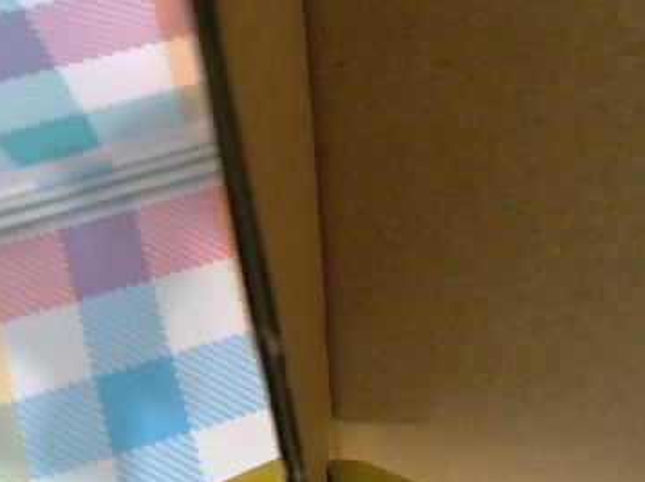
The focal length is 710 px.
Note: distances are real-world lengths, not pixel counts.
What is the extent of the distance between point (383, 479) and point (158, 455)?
0.73m

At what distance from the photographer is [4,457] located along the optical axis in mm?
750

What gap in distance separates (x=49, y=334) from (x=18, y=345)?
0.114 feet

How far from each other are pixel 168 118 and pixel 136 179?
11.6 centimetres

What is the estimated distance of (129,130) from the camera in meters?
0.72

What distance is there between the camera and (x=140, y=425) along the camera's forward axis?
769mm

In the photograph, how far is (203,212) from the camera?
831 millimetres

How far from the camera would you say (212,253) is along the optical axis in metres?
0.82

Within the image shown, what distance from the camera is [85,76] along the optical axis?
0.60 metres

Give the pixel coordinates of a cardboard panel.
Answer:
(586, 121)

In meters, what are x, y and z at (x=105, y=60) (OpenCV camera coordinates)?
(-0.180, -0.150, 0.581)

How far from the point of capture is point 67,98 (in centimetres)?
62.0

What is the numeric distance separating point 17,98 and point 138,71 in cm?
10.4

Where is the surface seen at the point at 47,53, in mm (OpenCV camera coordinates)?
(-215, -147, 547)

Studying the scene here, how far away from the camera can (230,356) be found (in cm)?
79.4
